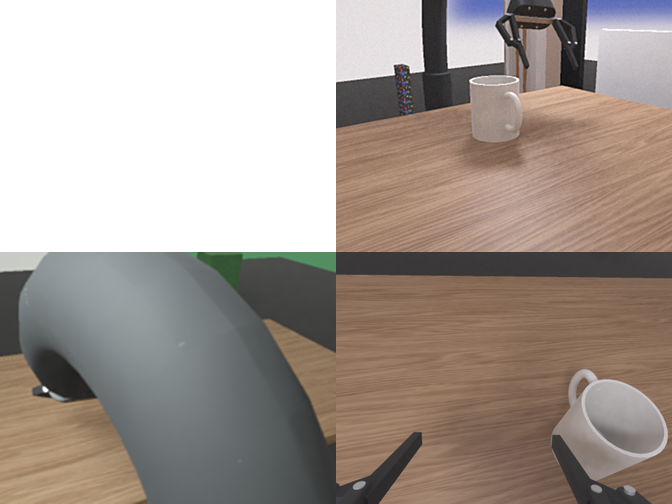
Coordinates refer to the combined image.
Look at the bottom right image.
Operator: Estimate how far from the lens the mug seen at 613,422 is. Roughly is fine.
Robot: 24 centimetres, roughly.
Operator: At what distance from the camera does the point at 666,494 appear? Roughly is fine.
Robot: Its depth is about 23 centimetres.
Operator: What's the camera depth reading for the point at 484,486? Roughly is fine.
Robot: About 21 centimetres from the camera.
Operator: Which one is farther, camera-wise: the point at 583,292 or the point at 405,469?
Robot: It's the point at 583,292.
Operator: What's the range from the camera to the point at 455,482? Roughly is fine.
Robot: About 21 centimetres.
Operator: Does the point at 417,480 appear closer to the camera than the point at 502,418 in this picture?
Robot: Yes.
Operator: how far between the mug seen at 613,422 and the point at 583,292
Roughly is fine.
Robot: Close to 38 centimetres.
